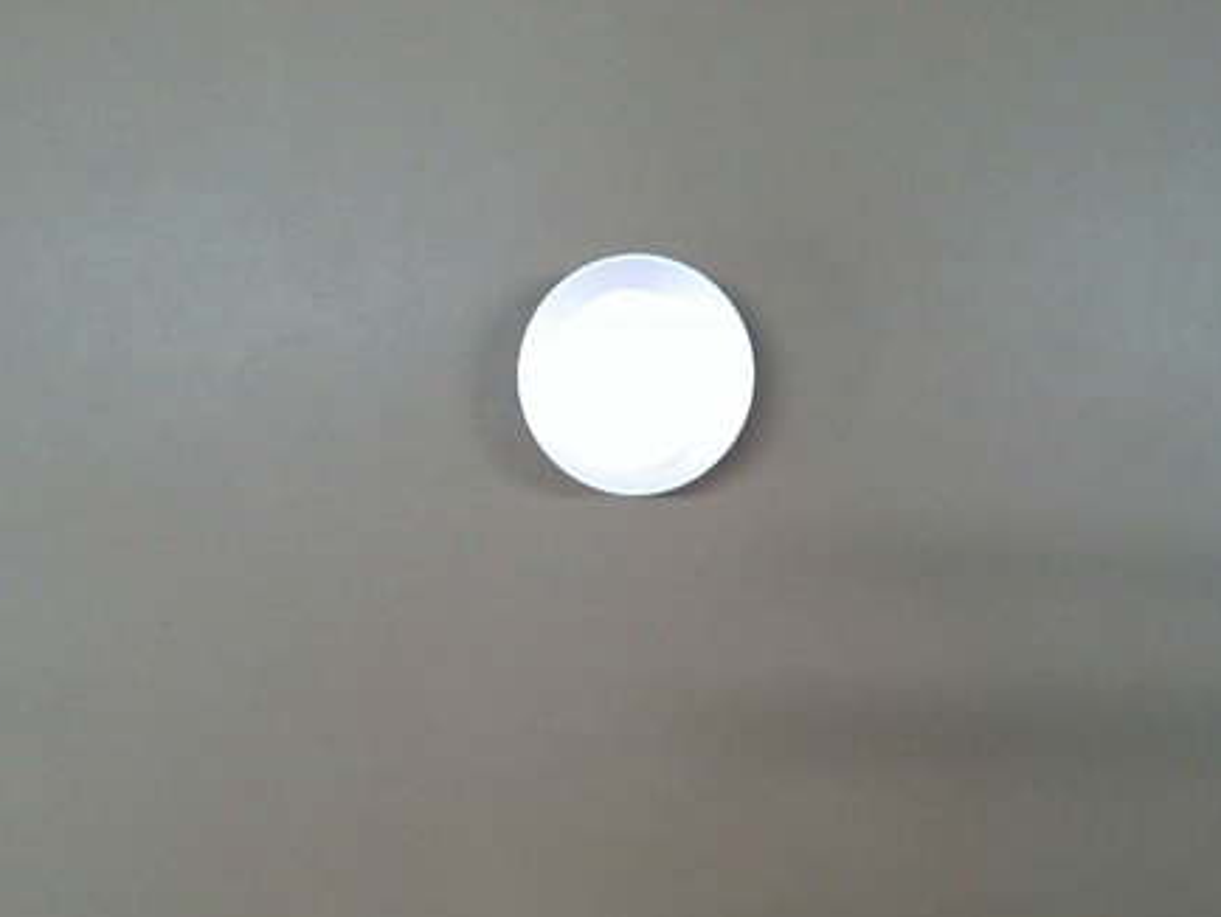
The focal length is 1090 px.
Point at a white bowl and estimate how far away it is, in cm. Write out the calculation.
Position in the image: (634, 353)
Opposite edges: (635, 254), (635, 493)
Span in pixels = 493 - 254 = 239 px
Physical span: about 12.3 cm
Depth = focal length * physical span / span in pixels = 1090 * 12.3 / 239 = 56.1 cm
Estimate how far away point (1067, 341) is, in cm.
58.2
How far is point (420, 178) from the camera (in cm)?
57.8
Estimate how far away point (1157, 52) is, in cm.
55.6
